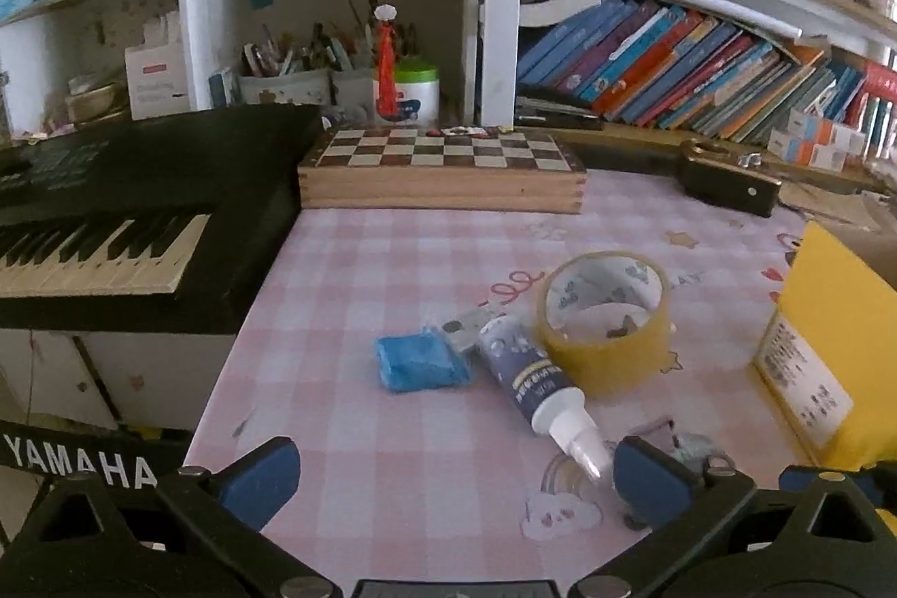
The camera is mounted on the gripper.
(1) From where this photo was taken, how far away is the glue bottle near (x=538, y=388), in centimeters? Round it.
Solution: 26cm
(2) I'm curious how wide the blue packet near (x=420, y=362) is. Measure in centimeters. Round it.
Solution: 3cm
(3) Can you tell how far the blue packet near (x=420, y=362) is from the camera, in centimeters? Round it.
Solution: 29cm
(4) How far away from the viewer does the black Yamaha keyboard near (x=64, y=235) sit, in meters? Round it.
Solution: 0.42m
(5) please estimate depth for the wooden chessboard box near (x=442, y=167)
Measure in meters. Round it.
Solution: 0.47m
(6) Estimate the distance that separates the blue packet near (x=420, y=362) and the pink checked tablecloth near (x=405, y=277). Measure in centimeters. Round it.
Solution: 12cm
